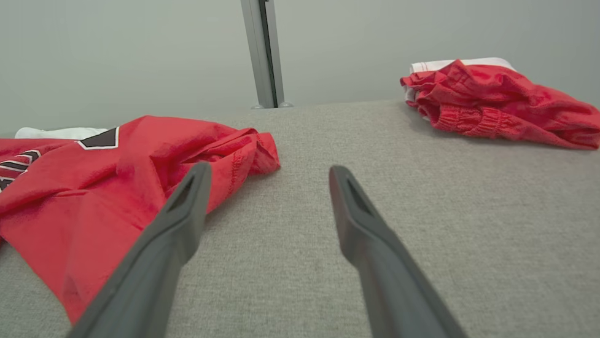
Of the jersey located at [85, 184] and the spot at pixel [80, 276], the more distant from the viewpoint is the jersey located at [85, 184].
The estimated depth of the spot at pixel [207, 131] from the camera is 10.3 inches.
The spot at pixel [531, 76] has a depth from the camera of 25.1 inches.
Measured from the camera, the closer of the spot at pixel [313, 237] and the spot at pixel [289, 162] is the spot at pixel [313, 237].
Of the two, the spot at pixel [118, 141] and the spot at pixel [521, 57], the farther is the spot at pixel [521, 57].
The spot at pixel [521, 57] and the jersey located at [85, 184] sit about 30.4 inches from each other.
